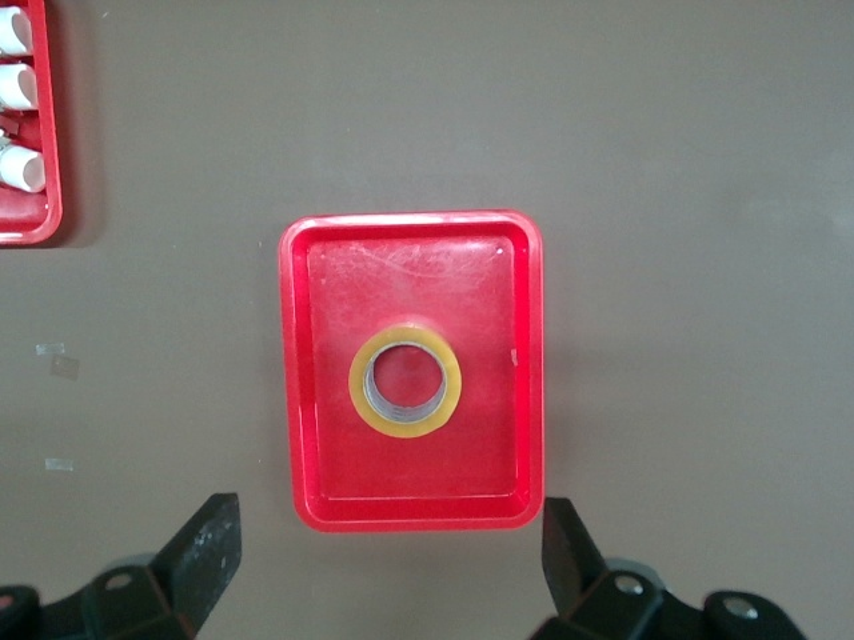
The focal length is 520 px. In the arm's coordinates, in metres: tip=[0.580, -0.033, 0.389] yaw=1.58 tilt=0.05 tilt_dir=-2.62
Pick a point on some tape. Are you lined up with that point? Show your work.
Tape: at (363, 387)
Spot straight below the gripper: (426, 351)
Error right in the image ≈ -0.061 m
Error up in the image ≈ -0.028 m
Image right, in the arm's axes = (cos(yaw), sin(yaw)) = (cos(1.58), sin(1.58)) = (-0.009, 1.000)
Image up, in the arm's axes = (-sin(yaw), cos(yaw)) = (-1.000, -0.009)
Move = error right * image right + error up * image up = -0.061 * (-0.009, 1.000) + (-0.028) * (-1.000, -0.009) = (0.029, -0.061) m
Target = tip + move = (0.580, -0.033) + (0.029, -0.061) = (0.609, -0.094) m
Length of the move = sqrt(0.029^2 + (-0.061)^2) = 0.068 m
Lined up (within 0.02 m)? 0.068 >= 0.02, so no
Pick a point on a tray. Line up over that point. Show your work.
Tray: at (400, 267)
Spot straight below the gripper: (426, 351)
Error right in the image ≈ -0.026 m
Error up in the image ≈ 0.091 m
Image right, in the arm's axes = (cos(yaw), sin(yaw)) = (cos(1.58), sin(1.58)) = (-0.009, 1.000)
Image up, in the arm's axes = (-sin(yaw), cos(yaw)) = (-1.000, -0.009)
Move = error right * image right + error up * image up = -0.026 * (-0.009, 1.000) + 0.091 * (-1.000, -0.009) = (-0.091, -0.027) m
Target = tip + move = (0.580, -0.033) + (-0.091, -0.027) = (0.489, -0.060) m
Length of the move = sqrt((-0.091)^2 + (-0.027)^2) = 0.095 m
Already lined up (within 0.02 m)? 0.095 >= 0.02, so no
